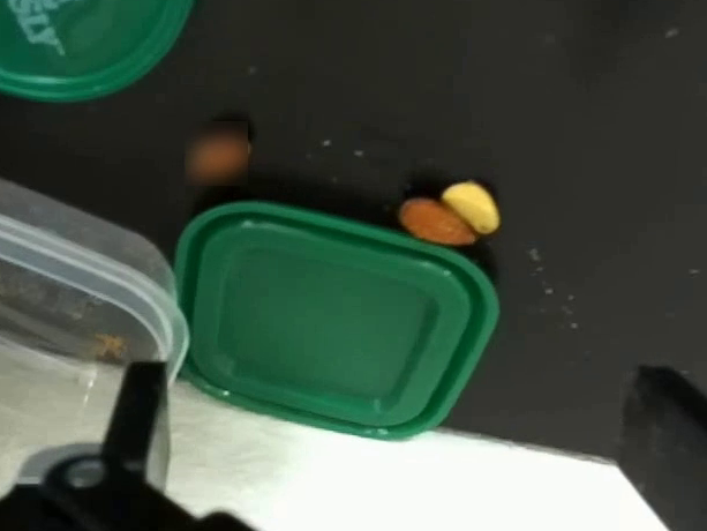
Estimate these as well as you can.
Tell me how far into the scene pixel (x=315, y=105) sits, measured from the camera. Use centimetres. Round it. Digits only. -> 21
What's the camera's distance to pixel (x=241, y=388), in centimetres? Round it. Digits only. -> 28
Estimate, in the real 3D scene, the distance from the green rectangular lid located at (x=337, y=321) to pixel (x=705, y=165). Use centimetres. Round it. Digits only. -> 10
